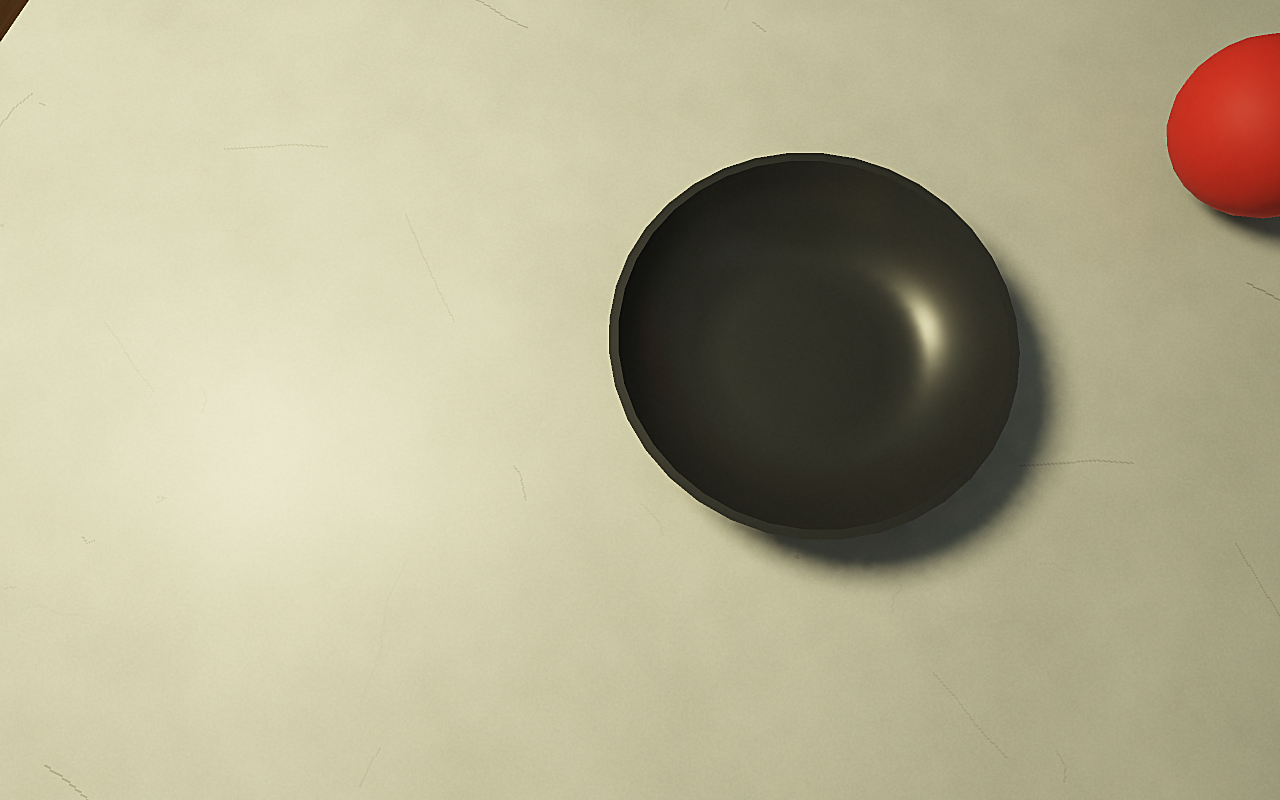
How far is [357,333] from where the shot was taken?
36.7 cm

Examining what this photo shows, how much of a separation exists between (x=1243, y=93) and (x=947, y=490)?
15.7 centimetres

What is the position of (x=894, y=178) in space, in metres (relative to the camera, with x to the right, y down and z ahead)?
(0.084, -0.073, 0.355)

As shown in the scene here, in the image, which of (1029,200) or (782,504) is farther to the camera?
(1029,200)

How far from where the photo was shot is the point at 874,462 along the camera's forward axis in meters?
0.347

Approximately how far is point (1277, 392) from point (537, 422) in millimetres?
249

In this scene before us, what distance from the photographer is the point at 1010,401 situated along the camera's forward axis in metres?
0.333

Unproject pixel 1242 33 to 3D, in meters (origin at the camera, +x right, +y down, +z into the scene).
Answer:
(0.225, -0.137, 0.401)

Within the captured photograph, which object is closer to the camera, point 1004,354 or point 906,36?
point 1004,354

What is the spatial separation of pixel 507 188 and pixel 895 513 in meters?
0.176

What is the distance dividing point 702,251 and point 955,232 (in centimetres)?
8.3

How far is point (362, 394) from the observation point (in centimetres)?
36.1

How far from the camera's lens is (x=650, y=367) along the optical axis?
1.144ft

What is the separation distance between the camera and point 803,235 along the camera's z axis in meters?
0.369

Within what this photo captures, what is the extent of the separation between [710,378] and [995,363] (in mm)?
91

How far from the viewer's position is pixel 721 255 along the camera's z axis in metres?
0.366

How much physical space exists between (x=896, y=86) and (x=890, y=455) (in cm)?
14.2

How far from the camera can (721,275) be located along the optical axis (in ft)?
1.203

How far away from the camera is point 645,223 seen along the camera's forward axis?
1.242ft

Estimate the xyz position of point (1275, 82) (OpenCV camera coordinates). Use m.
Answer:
(0.197, -0.099, 0.333)

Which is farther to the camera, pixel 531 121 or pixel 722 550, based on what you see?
pixel 531 121
